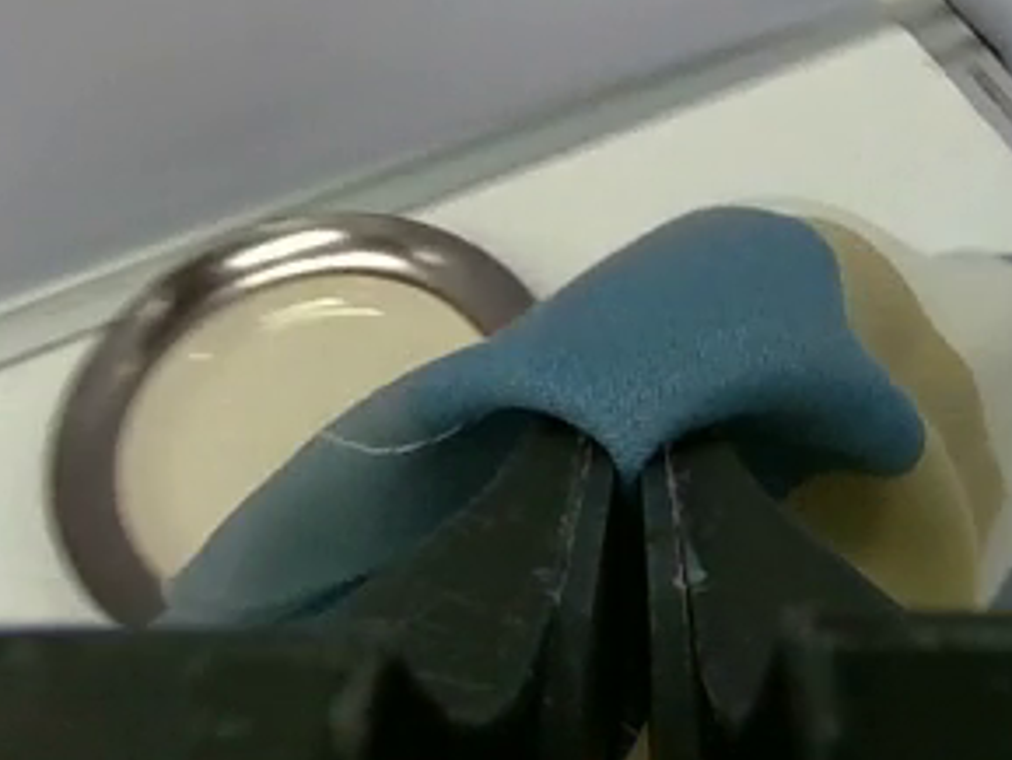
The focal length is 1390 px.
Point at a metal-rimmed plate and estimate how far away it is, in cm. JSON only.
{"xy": [236, 394], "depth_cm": 63.8}
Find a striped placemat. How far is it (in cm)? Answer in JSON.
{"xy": [726, 341], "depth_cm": 12.8}
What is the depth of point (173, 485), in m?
0.611
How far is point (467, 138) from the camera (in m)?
0.745
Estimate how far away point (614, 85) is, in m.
0.764
